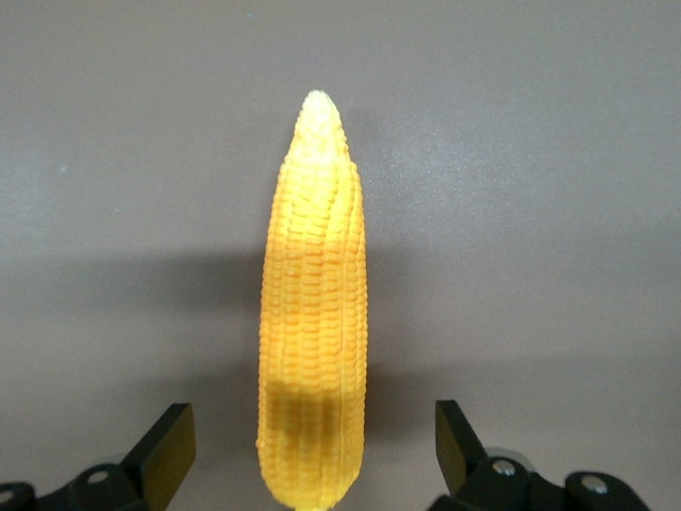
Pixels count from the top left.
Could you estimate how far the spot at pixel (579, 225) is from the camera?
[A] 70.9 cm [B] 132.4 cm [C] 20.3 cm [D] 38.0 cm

C

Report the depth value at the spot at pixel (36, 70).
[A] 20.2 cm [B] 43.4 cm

A

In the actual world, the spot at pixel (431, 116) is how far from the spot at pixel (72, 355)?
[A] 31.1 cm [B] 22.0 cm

B

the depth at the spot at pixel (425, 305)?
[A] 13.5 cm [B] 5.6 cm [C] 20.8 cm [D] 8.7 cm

C

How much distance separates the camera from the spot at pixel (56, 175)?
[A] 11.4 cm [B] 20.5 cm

B

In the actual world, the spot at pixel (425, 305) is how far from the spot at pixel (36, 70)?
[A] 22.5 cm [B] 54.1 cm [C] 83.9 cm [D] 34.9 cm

A

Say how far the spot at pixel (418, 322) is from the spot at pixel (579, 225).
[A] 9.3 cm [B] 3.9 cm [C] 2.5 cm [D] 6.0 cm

A

